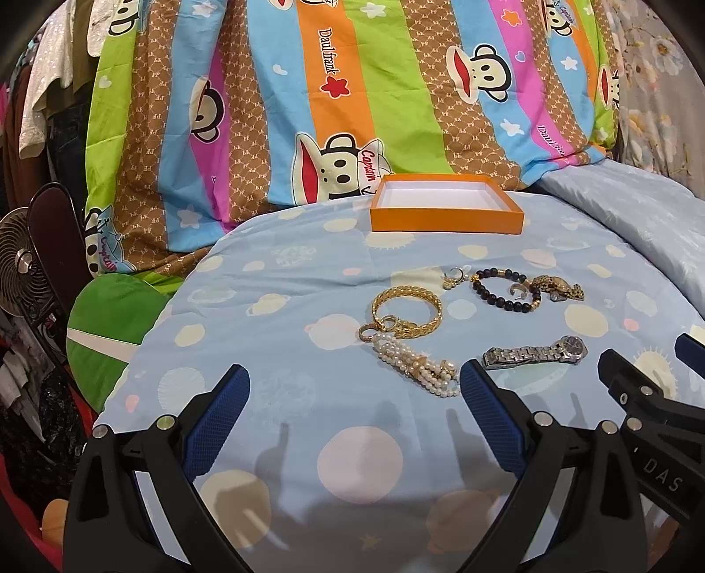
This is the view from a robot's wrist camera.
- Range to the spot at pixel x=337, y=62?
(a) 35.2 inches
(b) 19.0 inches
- b
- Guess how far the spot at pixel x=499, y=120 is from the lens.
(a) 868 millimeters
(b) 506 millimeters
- b
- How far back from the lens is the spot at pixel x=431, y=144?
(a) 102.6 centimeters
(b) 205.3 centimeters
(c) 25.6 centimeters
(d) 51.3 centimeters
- d
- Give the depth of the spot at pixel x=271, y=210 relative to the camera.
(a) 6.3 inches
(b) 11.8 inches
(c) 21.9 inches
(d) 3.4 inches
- c
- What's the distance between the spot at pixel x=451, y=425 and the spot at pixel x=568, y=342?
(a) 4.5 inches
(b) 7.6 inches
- a
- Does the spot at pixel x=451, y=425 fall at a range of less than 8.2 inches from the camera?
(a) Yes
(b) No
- a
